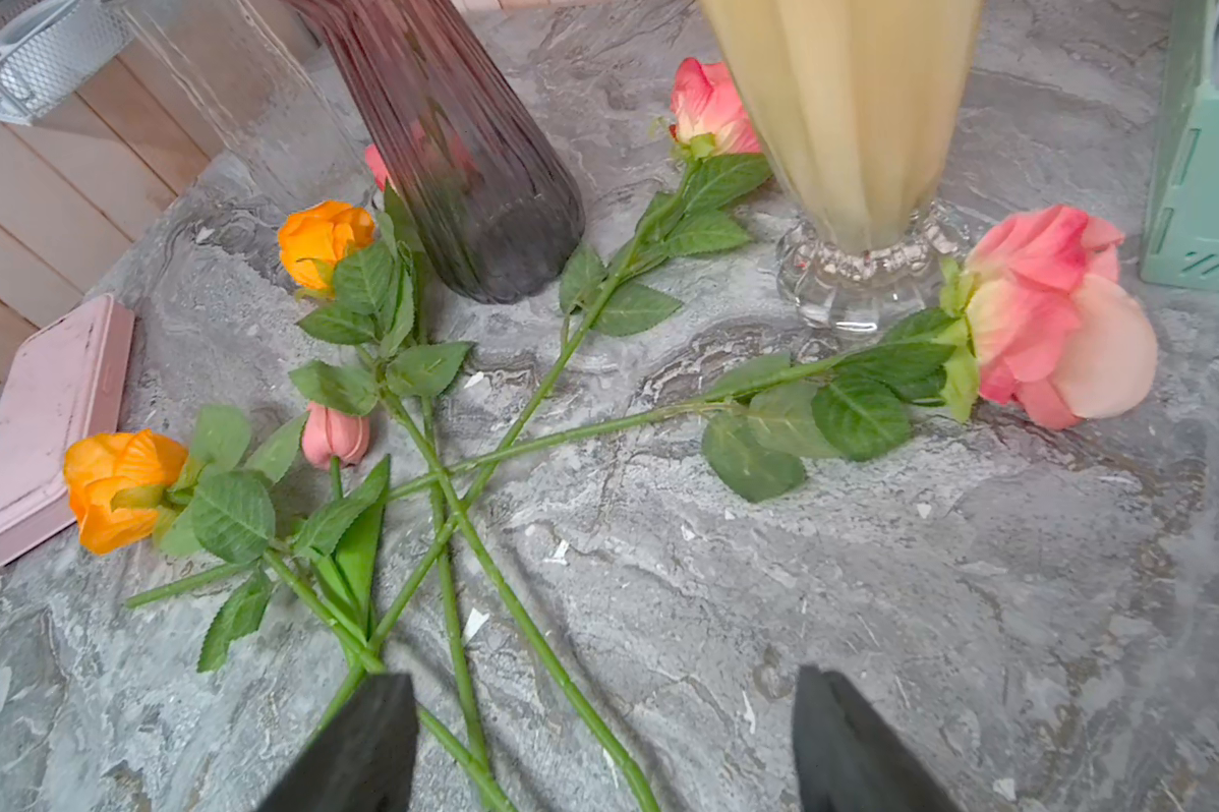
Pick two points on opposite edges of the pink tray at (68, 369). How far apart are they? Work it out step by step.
Physical size: about 20.6 cm
Edge pixels: (5, 563), (97, 298)
Size in the image = sqrt((97 - 5)^2 + (563 - 298)^2) = 281 px
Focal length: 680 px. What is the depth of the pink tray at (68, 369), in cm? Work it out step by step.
Distance from the camera = focal length * physical size / size in the image = 680 * 20.6 / 281 = 49.9 cm
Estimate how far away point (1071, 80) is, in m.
0.375
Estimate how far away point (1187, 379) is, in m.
0.266
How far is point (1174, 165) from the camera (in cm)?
25.3
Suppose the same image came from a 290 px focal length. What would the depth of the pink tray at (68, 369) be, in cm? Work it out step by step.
Distance from the camera = focal length * physical size / size in the image = 290 * 20.6 / 281 = 21.3 cm
